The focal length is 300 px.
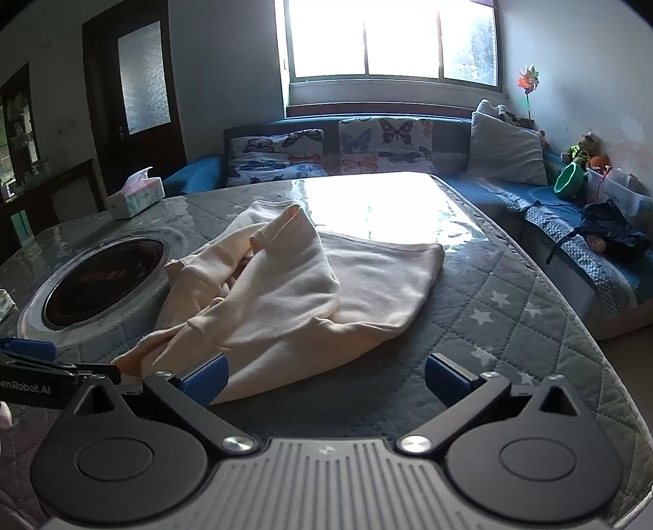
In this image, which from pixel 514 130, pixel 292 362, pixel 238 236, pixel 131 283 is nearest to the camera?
pixel 292 362

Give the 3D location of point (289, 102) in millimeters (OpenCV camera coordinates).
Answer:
(-341, -1577, 2301)

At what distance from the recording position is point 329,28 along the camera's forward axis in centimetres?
202.9

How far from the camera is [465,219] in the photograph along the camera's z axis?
43.4cm

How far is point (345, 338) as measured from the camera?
8.47 inches

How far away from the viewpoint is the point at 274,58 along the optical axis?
1.638 metres

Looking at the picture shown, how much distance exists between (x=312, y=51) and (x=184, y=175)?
1819mm

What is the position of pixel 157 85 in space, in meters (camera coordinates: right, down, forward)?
(-1.479, -1.709, 1.891)

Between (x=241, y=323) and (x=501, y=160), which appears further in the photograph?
(x=501, y=160)

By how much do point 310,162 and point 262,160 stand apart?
0.994 ft

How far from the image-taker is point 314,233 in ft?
1.074

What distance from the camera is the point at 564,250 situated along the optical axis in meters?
1.036

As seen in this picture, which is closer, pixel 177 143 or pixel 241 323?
pixel 241 323

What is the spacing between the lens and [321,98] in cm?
229.3

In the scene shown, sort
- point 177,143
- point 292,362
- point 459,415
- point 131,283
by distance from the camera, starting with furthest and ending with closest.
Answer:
point 177,143 > point 131,283 > point 292,362 > point 459,415

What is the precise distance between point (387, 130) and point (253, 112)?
0.940 metres

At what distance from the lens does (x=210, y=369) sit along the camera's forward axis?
11.1 cm

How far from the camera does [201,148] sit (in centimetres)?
195.7

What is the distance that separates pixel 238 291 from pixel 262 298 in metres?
0.032

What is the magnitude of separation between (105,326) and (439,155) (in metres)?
2.065

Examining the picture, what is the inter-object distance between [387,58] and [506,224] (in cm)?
197.2

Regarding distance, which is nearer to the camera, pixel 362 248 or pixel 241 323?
pixel 241 323

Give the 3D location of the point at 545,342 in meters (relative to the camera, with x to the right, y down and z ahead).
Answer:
(0.197, 0.055, 0.219)
